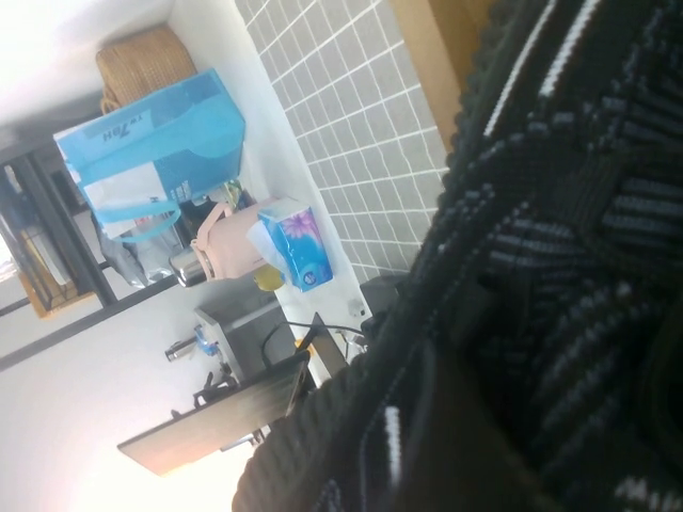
<question>What is the true length of the blue bag located at column 149, row 138, not its size in pixels? Answer in a sentence.</question>
<answer>I'd put the blue bag located at column 149, row 138 at 29.9 cm.</answer>
<question>Let's figure out how wide the blue bag located at column 149, row 138 is. Tell me briefly.</question>
<answer>Something like 18.5 cm.</answer>
<question>I'd like the distance from the camera to the tissue pack located at column 294, row 241. Answer in a sentence.</question>
<answer>That's 103.0 cm.</answer>
